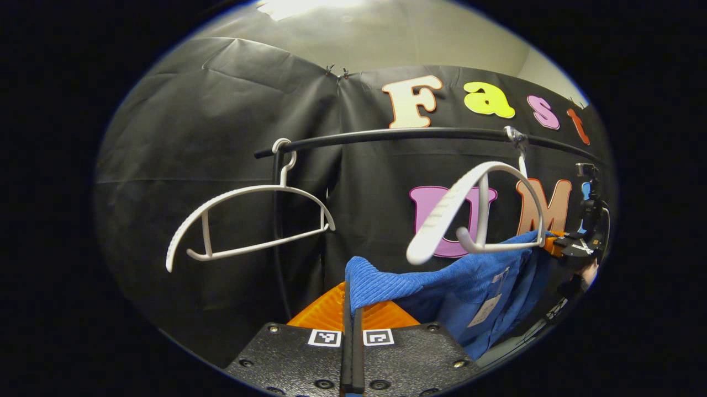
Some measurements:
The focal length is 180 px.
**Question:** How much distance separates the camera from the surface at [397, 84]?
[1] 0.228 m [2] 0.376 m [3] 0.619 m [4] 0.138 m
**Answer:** [3] 0.619 m

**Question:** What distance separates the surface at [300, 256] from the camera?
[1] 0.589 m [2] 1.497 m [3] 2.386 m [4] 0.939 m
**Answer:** [1] 0.589 m

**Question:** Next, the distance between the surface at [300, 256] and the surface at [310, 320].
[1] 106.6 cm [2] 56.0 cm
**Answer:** [2] 56.0 cm

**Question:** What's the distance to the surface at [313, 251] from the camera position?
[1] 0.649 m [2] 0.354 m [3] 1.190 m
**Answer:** [1] 0.649 m

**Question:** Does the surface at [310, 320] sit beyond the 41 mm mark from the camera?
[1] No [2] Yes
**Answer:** [2] Yes

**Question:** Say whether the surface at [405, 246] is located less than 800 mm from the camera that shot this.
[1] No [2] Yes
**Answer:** [2] Yes

